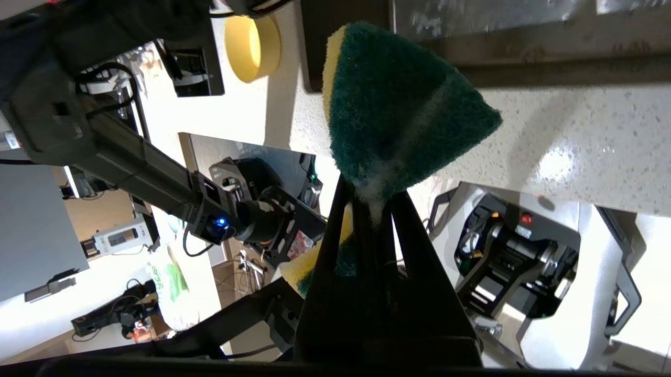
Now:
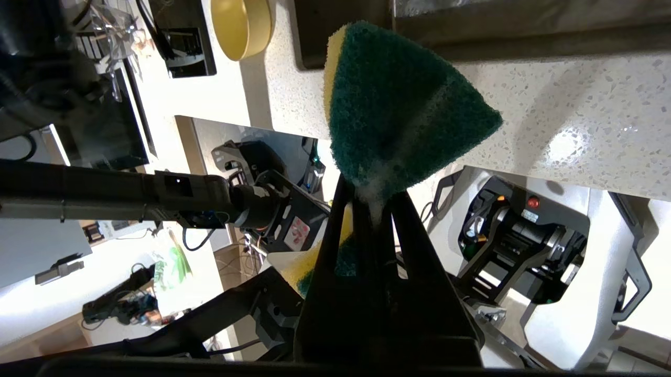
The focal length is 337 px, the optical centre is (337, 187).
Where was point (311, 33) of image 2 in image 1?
[318, 58]
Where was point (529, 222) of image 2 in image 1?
[523, 238]
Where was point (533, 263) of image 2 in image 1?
[528, 278]
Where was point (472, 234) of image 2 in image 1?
[468, 250]
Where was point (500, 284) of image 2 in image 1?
[496, 298]
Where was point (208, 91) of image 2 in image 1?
[216, 110]
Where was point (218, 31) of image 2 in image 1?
[230, 55]
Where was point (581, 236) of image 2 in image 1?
[573, 252]
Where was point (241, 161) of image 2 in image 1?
[239, 178]
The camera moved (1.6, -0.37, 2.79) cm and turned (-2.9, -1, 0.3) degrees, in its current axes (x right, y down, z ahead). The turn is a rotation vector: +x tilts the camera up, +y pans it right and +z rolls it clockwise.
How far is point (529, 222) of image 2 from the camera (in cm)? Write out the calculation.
Same point in image 1: (523, 238)
Lens distortion: small
Without the rotation = (523, 238) rotated by (2.9, 1, -0.3) degrees = (530, 220)
Parallax in y = 220 - 222 = -2 px, too small to triangulate
Depth by eye ≈ 95.7 cm
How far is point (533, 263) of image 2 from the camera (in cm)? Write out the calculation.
Same point in image 1: (528, 278)
Lens distortion: small
Without the rotation = (528, 278) rotated by (2.9, 1, -0.3) degrees = (534, 260)
Parallax in y = 260 - 263 = -3 px, too small to triangulate
Depth by eye ≈ 95.1 cm
